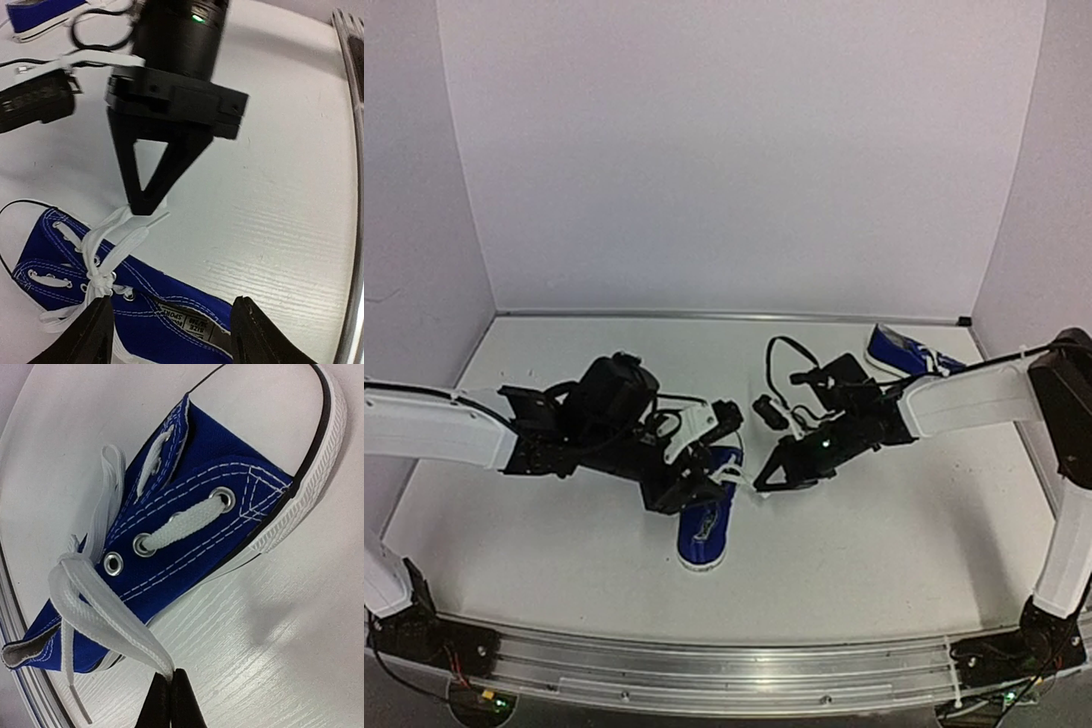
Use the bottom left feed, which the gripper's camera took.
Which one is more in the foreground, the point at x=31, y=675 or the white rubber sole near x=308, y=494? Tell me briefly.
That's the white rubber sole near x=308, y=494.
Find the distance between the point at x=249, y=442 and the camera. Roughly is fine. Tell me briefly.
It's about 88 millimetres away.
Who is nearer to the camera, the point at x=148, y=476 or the point at x=244, y=447? Tell me briefly.
The point at x=244, y=447 sits closer.
I'd like to know which is nearer the camera: the point at x=315, y=569 or the point at x=167, y=683. Tell me briefly.
That's the point at x=167, y=683.
what is distance between the white rubber sole near x=308, y=494 and the point at x=244, y=447
Roughly is fine. Tell me briefly.
My estimate is 31 millimetres.
What's the depth to the point at x=226, y=711? Roughly is fine. Tell me briefly.
That's 131 millimetres.
